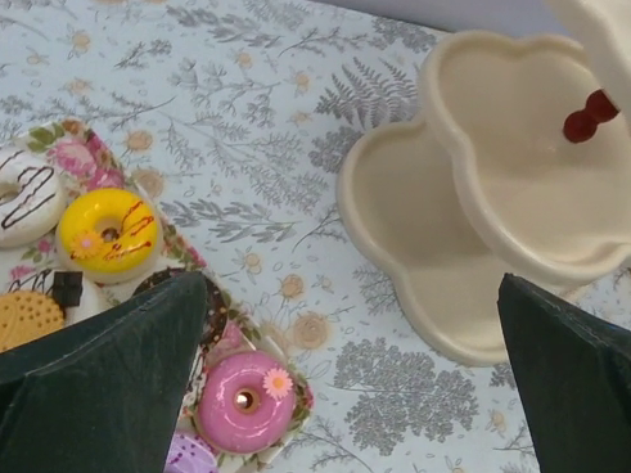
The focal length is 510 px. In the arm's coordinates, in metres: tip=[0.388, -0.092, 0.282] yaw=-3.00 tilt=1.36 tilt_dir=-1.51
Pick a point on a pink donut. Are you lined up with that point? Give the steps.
Pink donut: pixel (243, 413)
Going straight down, the gripper lands at: (231, 393)
Gap right in the picture ≈ 0.009 m
Gap up in the picture ≈ -0.011 m
Picture right, in the arm's axes = (cos(yaw), sin(yaw)) = (cos(-3.00), sin(-3.00)) = (-0.990, -0.141)
Picture up, in the arm's axes = (-sin(yaw), cos(yaw)) = (0.141, -0.990)
Move = gap right * picture right + gap up * picture up = 0.009 * (-0.990, -0.141) + (-0.011) * (0.141, -0.990) = (-0.010, 0.010) m
New position = tip + move = (0.388, -0.092) + (-0.010, 0.010) = (0.378, -0.082) m
Length of the move = sqrt((-0.010)^2 + 0.010^2) = 0.014 m
Lined up (within 0.02 m)? 0.014 < 0.02, so yes
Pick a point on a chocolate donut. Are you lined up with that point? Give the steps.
Chocolate donut: pixel (217, 310)
Going straight down, the gripper lands at: (231, 393)
Gap right in the picture ≈ -0.017 m
Gap up in the picture ≈ 0.054 m
Picture right, in the arm's axes = (cos(yaw), sin(yaw)) = (cos(-3.00), sin(-3.00)) = (-0.990, -0.141)
Picture up, in the arm's axes = (-sin(yaw), cos(yaw)) = (0.141, -0.990)
Move = gap right * picture right + gap up * picture up = -0.017 * (-0.990, -0.141) + 0.054 * (0.141, -0.990) = (0.024, -0.051) m
New position = tip + move = (0.388, -0.092) + (0.024, -0.051) = (0.412, -0.143) m
Length of the move = sqrt(0.024^2 + (-0.051)^2) = 0.056 m
Lined up (within 0.02 m)? 0.056 >= 0.02, so no
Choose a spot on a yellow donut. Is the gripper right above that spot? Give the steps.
Yellow donut: pixel (108, 233)
Going straight down, the gripper lands at: (231, 393)
Gap right in the picture ≈ -0.099 m
Gap up in the picture ≈ 0.106 m
Picture right, in the arm's axes = (cos(yaw), sin(yaw)) = (cos(-3.00), sin(-3.00)) = (-0.990, -0.141)
Picture up, in the arm's axes = (-sin(yaw), cos(yaw)) = (0.141, -0.990)
Move = gap right * picture right + gap up * picture up = -0.099 * (-0.990, -0.141) + 0.106 * (0.141, -0.990) = (0.113, -0.091) m
New position = tip + move = (0.388, -0.092) + (0.113, -0.091) = (0.501, -0.183) m
Length of the move = sqrt(0.113^2 + (-0.091)^2) = 0.145 m
Lined up (within 0.02 m)? 0.145 >= 0.02, so no
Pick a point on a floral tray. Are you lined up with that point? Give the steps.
Floral tray: pixel (68, 144)
Going straight down, the gripper lands at: (231, 393)
Gap right in the picture ≈ -0.143 m
Gap up in the picture ≈ 0.177 m
Picture right, in the arm's axes = (cos(yaw), sin(yaw)) = (cos(-3.00), sin(-3.00)) = (-0.990, -0.141)
Picture up, in the arm's axes = (-sin(yaw), cos(yaw)) = (0.141, -0.990)
Move = gap right * picture right + gap up * picture up = -0.143 * (-0.990, -0.141) + 0.177 * (0.141, -0.990) = (0.167, -0.155) m
New position = tip + move = (0.388, -0.092) + (0.167, -0.155) = (0.555, -0.247) m
Length of the move = sqrt(0.167^2 + (-0.155)^2) = 0.228 m
Lined up (within 0.02 m)? 0.228 >= 0.02, so no
